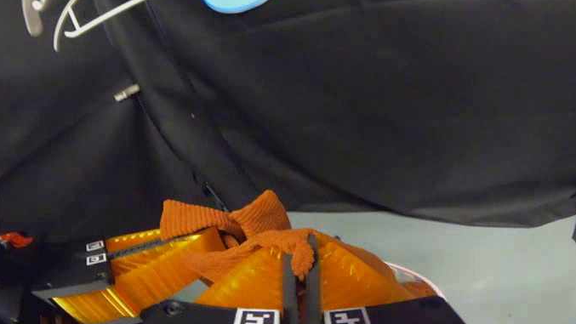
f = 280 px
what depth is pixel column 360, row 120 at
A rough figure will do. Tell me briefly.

Somewhere near 697 millimeters.

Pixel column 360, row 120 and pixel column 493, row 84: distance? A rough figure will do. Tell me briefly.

Close to 365 millimeters.

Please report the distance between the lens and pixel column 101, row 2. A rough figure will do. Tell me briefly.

704 millimeters, roughly.

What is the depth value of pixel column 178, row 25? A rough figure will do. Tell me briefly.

Estimated at 698 millimeters.

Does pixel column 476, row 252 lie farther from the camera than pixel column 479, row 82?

yes

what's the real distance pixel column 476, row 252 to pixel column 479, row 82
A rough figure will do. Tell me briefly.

roughly 697 millimeters

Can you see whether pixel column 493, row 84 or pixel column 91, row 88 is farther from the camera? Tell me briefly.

The farther one is pixel column 91, row 88.

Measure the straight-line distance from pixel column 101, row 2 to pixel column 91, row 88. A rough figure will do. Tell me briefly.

Just about 395 millimeters.

